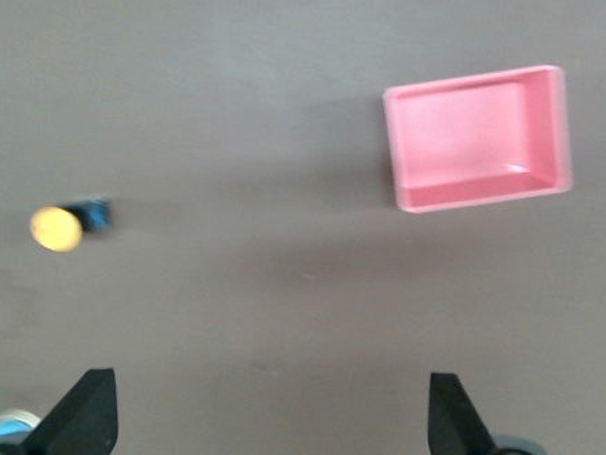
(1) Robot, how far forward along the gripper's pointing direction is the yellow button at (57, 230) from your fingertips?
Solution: Around 310 millimetres to go.
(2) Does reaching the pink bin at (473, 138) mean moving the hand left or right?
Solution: It's right for the pink bin at (473, 138).
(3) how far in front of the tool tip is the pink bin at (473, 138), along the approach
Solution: 368 millimetres.
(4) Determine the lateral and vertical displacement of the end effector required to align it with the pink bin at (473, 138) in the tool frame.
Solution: It's 171 millimetres to the right and 70 millimetres up.
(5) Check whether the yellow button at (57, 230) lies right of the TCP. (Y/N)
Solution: N
